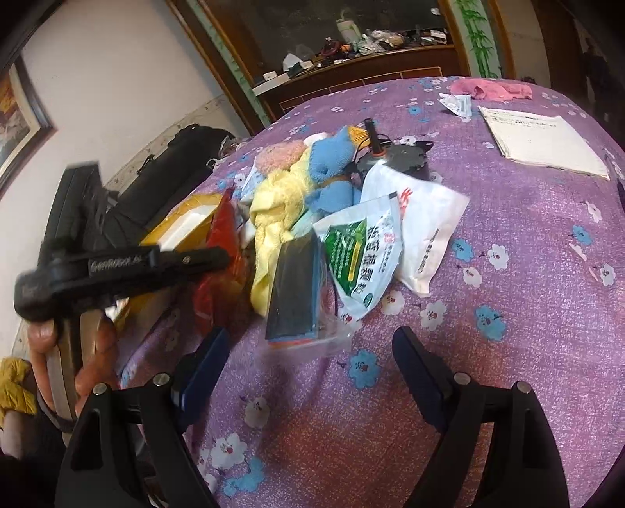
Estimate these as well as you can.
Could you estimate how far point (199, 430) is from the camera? 13.2 cm.
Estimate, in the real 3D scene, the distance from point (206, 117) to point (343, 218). 188.1 cm.
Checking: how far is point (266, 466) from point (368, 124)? 24.0 cm.
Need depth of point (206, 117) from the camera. 146.5 cm.
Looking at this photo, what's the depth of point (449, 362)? 10.9 cm.
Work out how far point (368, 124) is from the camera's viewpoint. 15.4 cm.
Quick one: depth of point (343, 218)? 16.4 cm.
